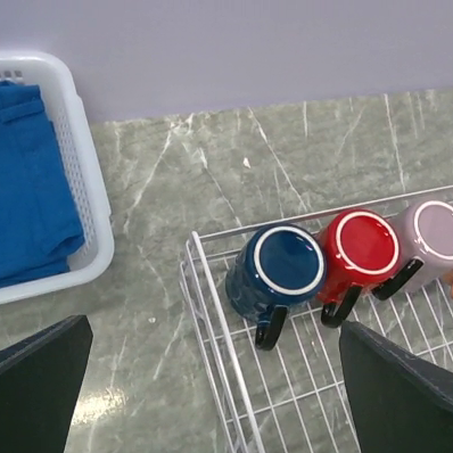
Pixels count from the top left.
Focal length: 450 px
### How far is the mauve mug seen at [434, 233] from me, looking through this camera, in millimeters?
About 477 millimeters.

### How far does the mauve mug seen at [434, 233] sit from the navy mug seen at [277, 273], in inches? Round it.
7 inches

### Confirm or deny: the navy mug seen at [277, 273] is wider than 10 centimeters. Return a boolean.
False

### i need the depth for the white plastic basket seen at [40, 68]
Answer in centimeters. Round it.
That's 47 centimeters.

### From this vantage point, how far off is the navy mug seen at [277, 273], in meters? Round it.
That's 0.42 meters.

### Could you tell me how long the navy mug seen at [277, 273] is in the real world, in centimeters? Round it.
12 centimeters, roughly.

